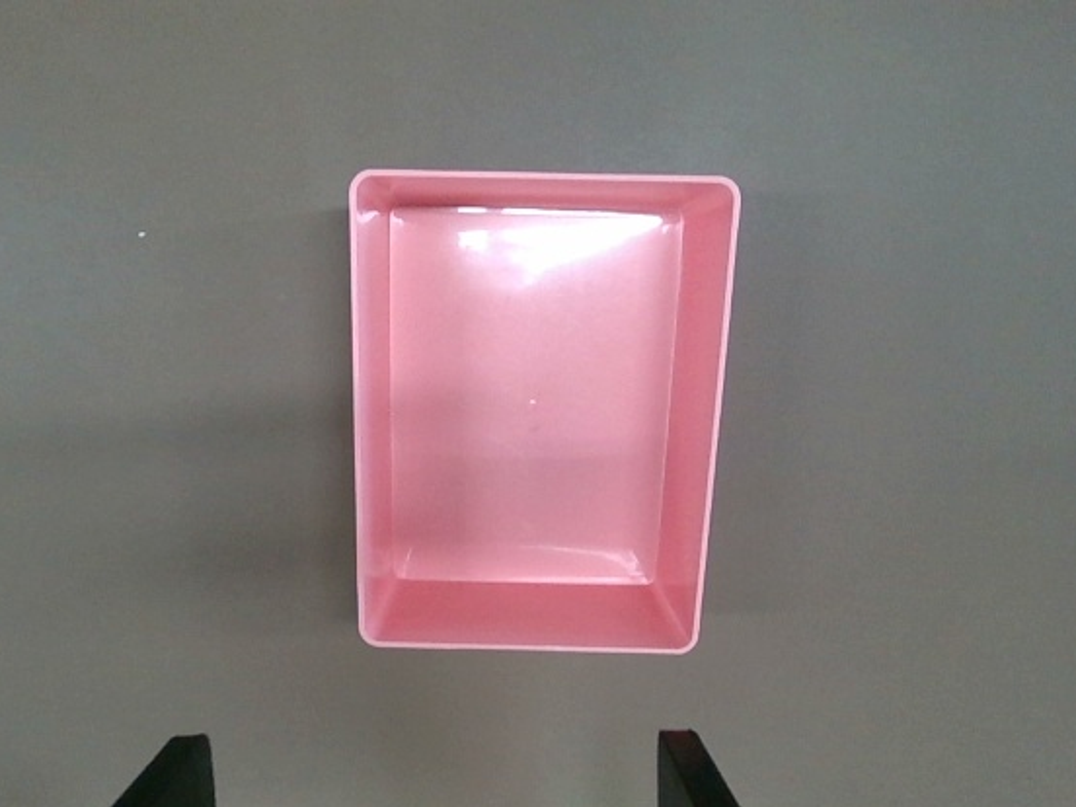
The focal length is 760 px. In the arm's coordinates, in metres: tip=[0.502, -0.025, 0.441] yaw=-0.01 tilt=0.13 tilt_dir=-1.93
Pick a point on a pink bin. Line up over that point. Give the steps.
Pink bin: at (538, 420)
Where the gripper would land: (491, 413)
Error right in the picture ≈ 0.037 m
Error up in the picture ≈ -0.006 m
Picture right, in the arm's axes = (cos(yaw), sin(yaw)) = (cos(-0.01), sin(-0.01)) = (1.000, -0.010)
Picture up, in the arm's axes = (-sin(yaw), cos(yaw)) = (0.010, 1.000)
Move = error right × picture right + error up × picture up = 0.037 × (1.000, -0.010) + (-0.006) × (0.010, 1.000) = (0.037, -0.006) m
New position = tip + move = (0.502, -0.025) + (0.037, -0.006) = (0.539, -0.031) m
Length of the move = √(0.037² + (-0.006)²) = 0.037 m
Lined up before moving (within 0.02 m)? 0.037 ≥ 0.02, so no
